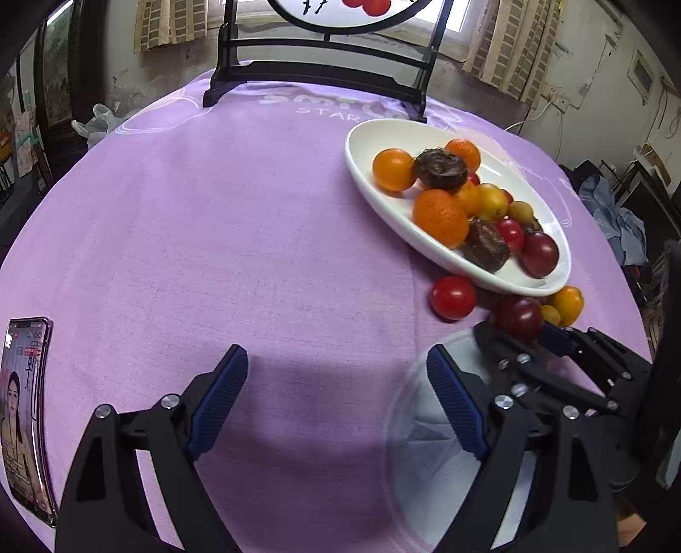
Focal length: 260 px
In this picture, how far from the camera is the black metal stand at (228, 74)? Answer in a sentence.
From where the picture was taken, the black metal stand at (228, 74) is about 325 millimetres away.

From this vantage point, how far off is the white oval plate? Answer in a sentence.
From the viewpoint of this photo, the white oval plate is 237 millimetres away.

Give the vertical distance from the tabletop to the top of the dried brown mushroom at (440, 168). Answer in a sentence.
The top of the dried brown mushroom at (440, 168) is 60 millimetres above the tabletop.

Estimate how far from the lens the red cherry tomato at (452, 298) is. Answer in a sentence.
Along the camera's viewing axis, the red cherry tomato at (452, 298) is 146 millimetres out.

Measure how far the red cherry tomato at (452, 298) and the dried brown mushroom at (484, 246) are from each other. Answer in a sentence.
The distance separating the red cherry tomato at (452, 298) and the dried brown mushroom at (484, 246) is roughly 55 millimetres.

